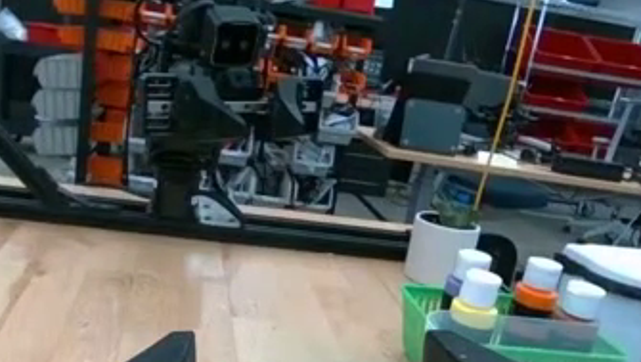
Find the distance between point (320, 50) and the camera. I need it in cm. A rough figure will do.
Approximately 232 cm.
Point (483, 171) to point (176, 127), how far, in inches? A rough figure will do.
My estimate is 77 in.
